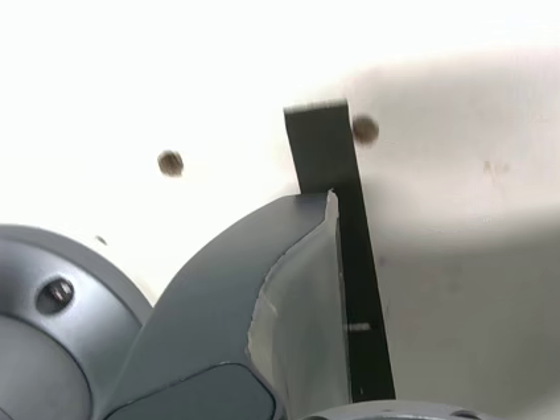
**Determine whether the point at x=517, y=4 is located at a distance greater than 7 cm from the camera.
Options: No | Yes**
Yes

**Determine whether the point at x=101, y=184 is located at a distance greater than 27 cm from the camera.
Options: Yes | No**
No

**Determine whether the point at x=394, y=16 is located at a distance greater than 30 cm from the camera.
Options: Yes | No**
No

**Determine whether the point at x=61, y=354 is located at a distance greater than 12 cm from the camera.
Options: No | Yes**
Yes

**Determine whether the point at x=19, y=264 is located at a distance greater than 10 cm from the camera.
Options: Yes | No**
Yes

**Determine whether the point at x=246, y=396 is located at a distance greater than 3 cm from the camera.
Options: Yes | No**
Yes

